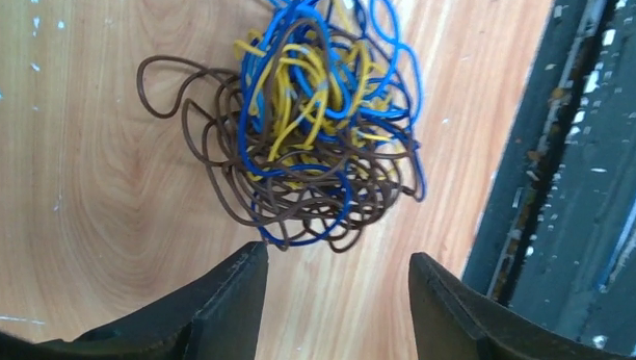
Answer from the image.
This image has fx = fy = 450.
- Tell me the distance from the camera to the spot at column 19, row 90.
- about 0.171 m
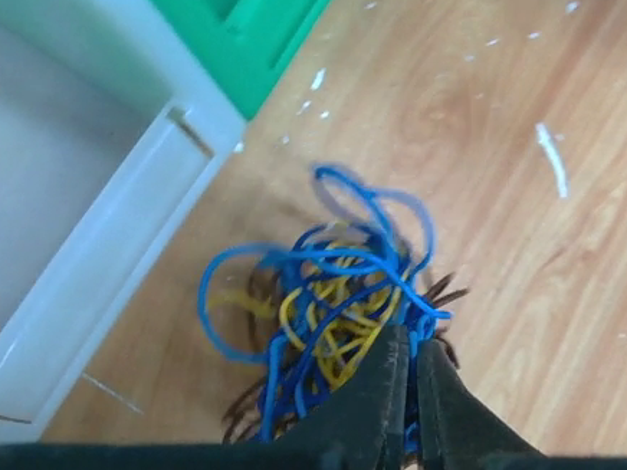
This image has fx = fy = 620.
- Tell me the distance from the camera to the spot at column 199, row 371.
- about 0.222 m
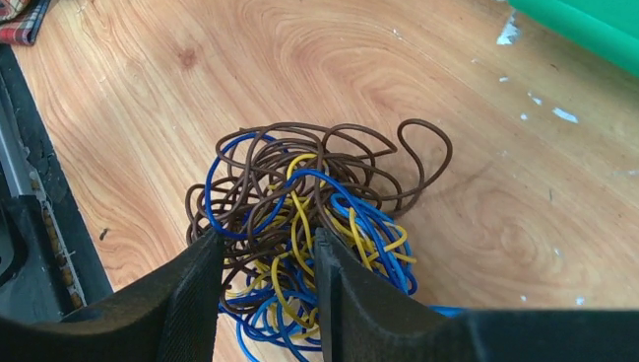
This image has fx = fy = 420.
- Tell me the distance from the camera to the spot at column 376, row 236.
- about 0.149 m
